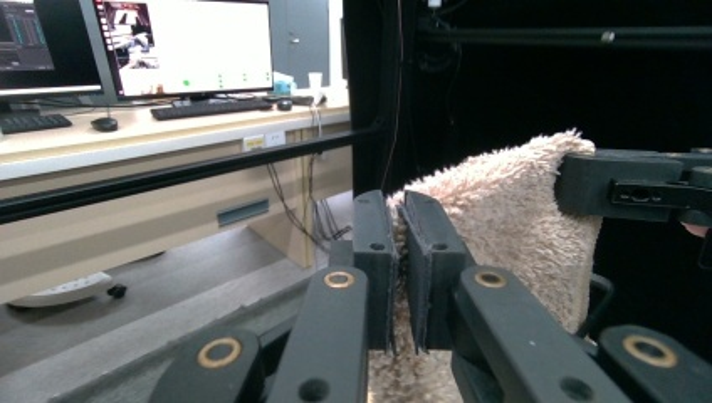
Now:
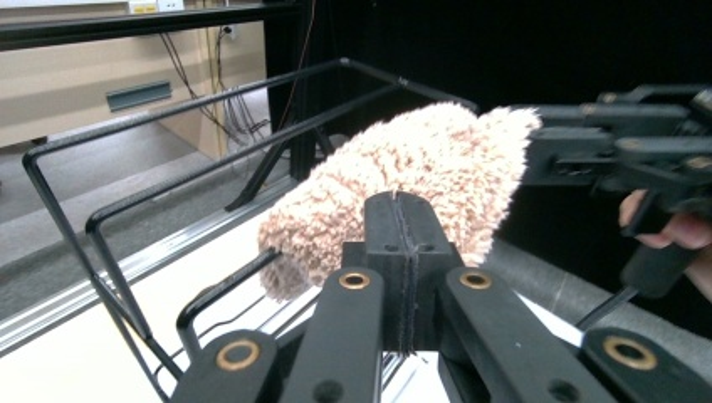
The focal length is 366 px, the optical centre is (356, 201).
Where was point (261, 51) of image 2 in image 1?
[348, 167]
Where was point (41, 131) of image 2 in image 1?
[163, 246]
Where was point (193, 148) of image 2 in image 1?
[283, 255]
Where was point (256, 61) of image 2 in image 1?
[342, 175]
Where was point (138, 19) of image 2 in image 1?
[251, 155]
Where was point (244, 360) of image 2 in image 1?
on the gripper
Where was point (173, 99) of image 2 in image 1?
[270, 213]
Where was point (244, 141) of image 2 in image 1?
[328, 249]
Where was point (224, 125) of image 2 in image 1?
[311, 233]
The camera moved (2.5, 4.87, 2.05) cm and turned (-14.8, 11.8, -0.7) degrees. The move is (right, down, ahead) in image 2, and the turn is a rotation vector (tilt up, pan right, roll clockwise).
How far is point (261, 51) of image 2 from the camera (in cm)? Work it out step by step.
In image 1: (348, 167)
Lens distortion: small
Without the rotation = (348, 167) rotated by (14.8, -11.8, 0.7) degrees = (269, 64)
Disparity in y = 64 - 51 = 13 px
Pixels from centre = 64 - 201 = -137 px
Depth = (focal length * move down - pixels from centre * move ahead) / disparity = (366 * 4.87 - (-137) * 2.05) / 13 = (1782.42 - (-280.85)) / 13 = 2063.27 / 13 = 158.7 cm
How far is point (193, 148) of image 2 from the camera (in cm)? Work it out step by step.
In image 1: (283, 255)
Lens distortion: small
Without the rotation = (283, 255) rotated by (14.8, -11.8, 0.7) degrees = (200, 159)
Disparity in y = 159 - 148 = 11 px
Pixels from centre = 159 - 201 = -42 px
Depth = (focal length * move down - pixels from centre * move ahead) / disparity = (366 * 4.87 - (-42) * 2.05) / 11 = (1782.42 - (-86.1)) / 11 = 1868.52 / 11 = 169.9 cm
